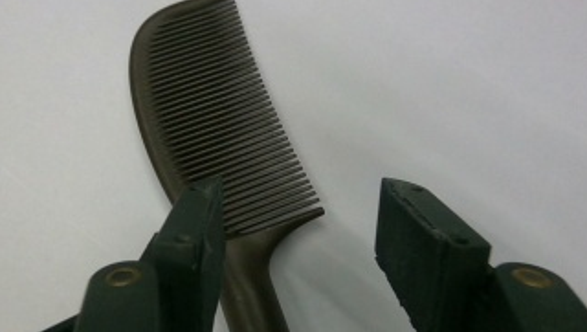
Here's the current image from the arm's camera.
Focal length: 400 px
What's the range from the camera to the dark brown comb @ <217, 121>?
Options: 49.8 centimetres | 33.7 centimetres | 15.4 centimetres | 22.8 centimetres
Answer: 15.4 centimetres
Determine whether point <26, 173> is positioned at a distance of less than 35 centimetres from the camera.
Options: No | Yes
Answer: Yes
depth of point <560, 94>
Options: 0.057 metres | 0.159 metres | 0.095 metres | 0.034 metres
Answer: 0.159 metres
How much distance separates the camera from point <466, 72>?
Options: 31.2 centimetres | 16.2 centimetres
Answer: 16.2 centimetres
